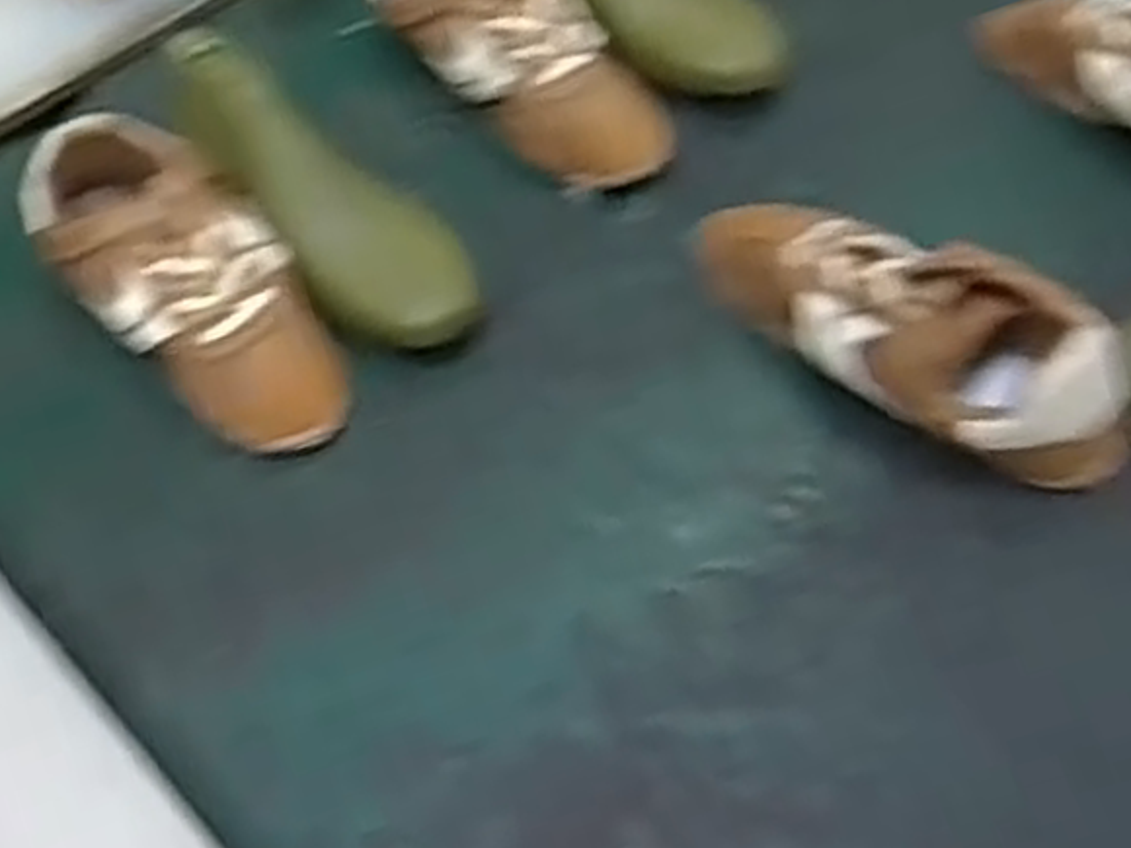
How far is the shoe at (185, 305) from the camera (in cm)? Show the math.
Edges: (49, 131), (337, 439)
True size across the line of sight ≈ 22.3 cm
Size in the image = √((337 - 49)² + (439 - 131)²) = 422 px
Focal length ≈ 1510 px
Distance from the camera = focal length · true size / size in the image = 1510 · 22.3 / 422 = 79.8 cm
